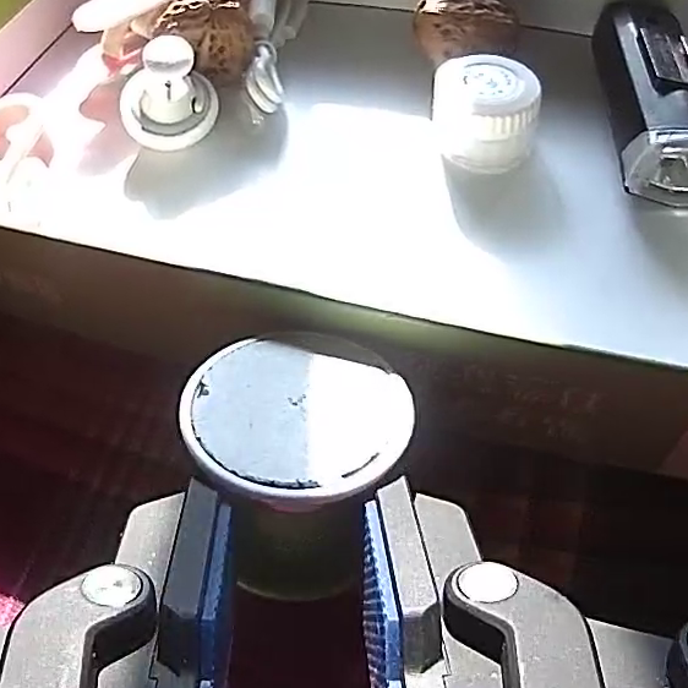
[request] Placing a thin print of this photo face up on a lightbox and looking down, which side would the box at (553, 310) appear on: left or right?
[reply] right
[request] If the photo were rotated a quarter turn clockwise, would the box at (553, 310) end up nearer the bottom or top?
[reply] bottom
